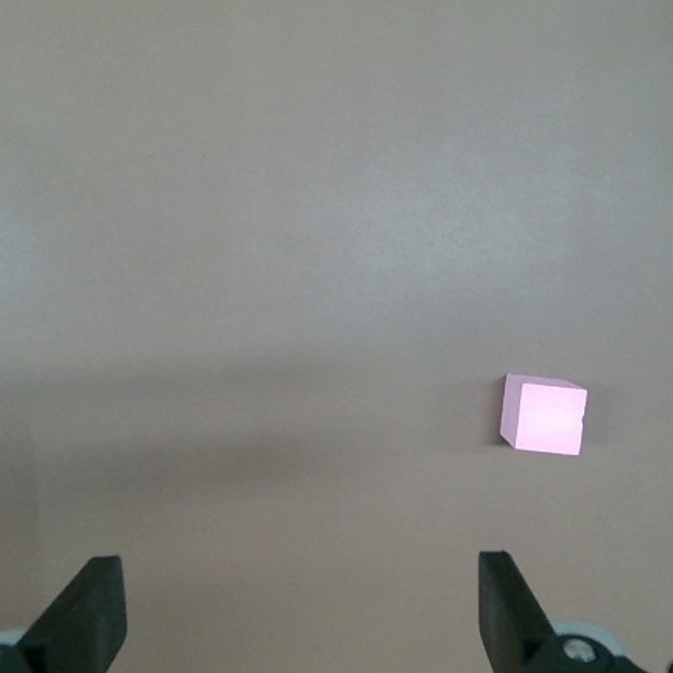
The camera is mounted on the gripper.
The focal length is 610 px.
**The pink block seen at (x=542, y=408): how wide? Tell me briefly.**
Measured across, the pink block seen at (x=542, y=408) comes to 7.0 centimeters.

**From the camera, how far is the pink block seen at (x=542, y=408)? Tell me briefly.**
The estimated depth of the pink block seen at (x=542, y=408) from the camera is 54.8 centimeters.

